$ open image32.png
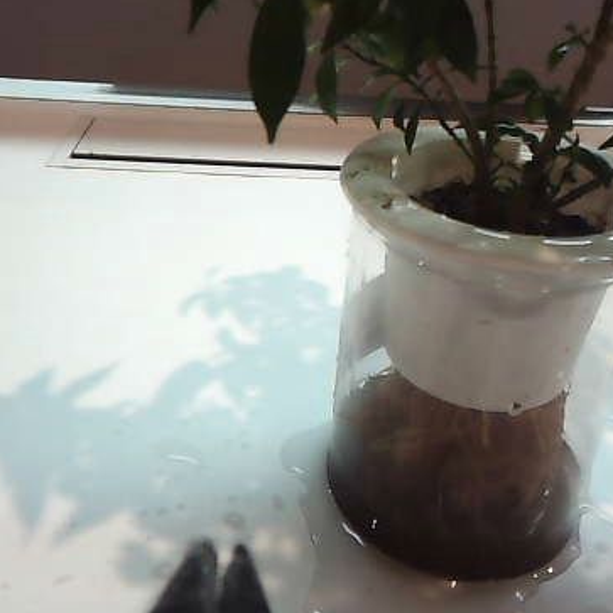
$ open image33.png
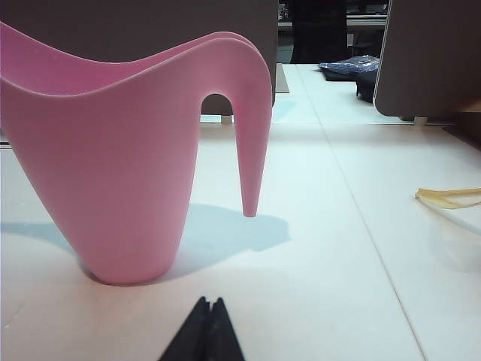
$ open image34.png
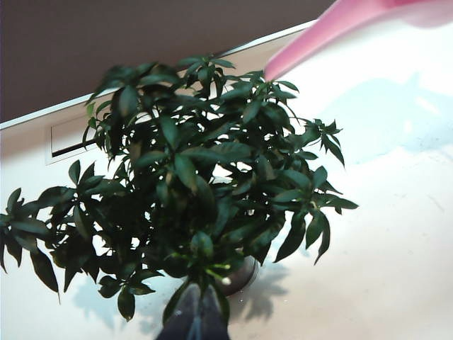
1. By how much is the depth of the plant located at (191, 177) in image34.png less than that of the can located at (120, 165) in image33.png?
0.070 meters
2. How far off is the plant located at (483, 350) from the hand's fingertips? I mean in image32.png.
0.161 meters
